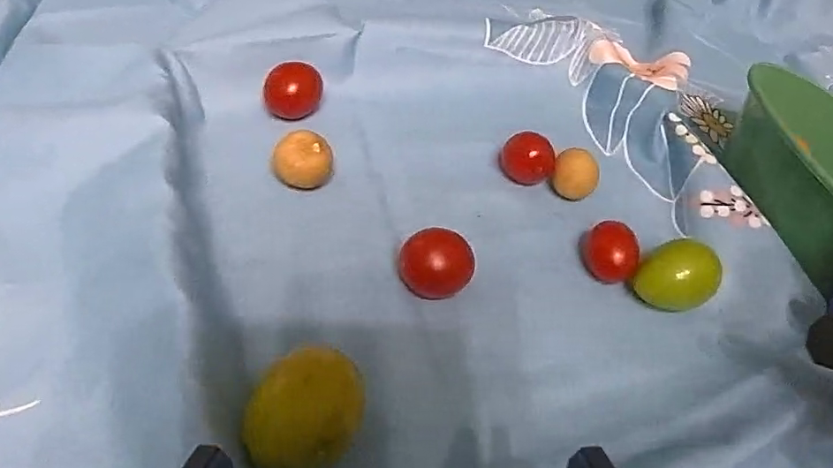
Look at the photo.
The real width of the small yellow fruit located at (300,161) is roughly 0.03 meters.
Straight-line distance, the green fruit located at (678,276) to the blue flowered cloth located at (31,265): 0.28 meters.
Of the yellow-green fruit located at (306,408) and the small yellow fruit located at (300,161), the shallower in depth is the yellow-green fruit.
